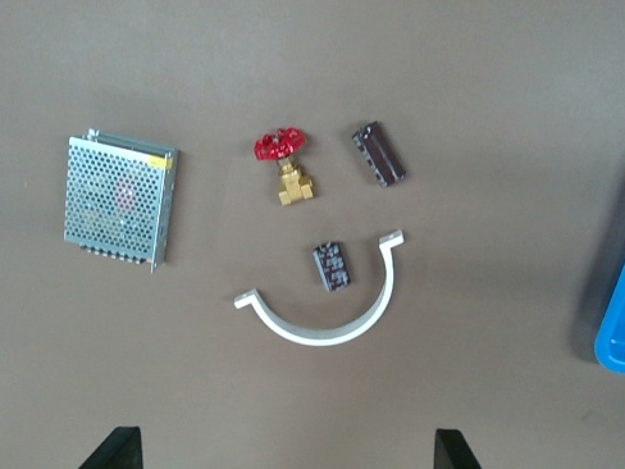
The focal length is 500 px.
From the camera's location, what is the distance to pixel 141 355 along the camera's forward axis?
0.603 meters

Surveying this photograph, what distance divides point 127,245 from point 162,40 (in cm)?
21.2

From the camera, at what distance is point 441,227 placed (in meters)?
0.537

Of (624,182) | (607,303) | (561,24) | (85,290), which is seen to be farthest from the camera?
(85,290)

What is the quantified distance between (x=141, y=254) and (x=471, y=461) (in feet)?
1.544

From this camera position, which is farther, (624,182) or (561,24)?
(624,182)

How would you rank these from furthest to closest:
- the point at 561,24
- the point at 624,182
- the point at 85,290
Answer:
the point at 85,290, the point at 624,182, the point at 561,24

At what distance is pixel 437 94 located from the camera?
50.2cm

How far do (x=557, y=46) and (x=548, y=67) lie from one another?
1.9 centimetres

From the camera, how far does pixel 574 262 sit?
1.755 ft

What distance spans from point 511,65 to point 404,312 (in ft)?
0.913

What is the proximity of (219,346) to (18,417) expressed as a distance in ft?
0.978

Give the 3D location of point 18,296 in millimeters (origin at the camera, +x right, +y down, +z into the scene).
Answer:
(-353, 75, 593)

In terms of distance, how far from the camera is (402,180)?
52.6 cm

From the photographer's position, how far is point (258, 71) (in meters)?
0.509

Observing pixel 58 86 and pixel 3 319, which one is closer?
pixel 58 86

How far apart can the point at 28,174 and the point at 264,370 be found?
0.347 m

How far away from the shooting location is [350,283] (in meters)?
0.559

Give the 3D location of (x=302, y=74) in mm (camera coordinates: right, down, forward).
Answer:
(-9, -159, 507)

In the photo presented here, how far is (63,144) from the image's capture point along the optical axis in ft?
1.779

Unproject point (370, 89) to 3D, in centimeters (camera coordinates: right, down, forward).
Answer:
(5.9, -14.5, 50.6)

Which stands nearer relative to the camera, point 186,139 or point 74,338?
point 186,139

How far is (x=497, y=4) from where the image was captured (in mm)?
478
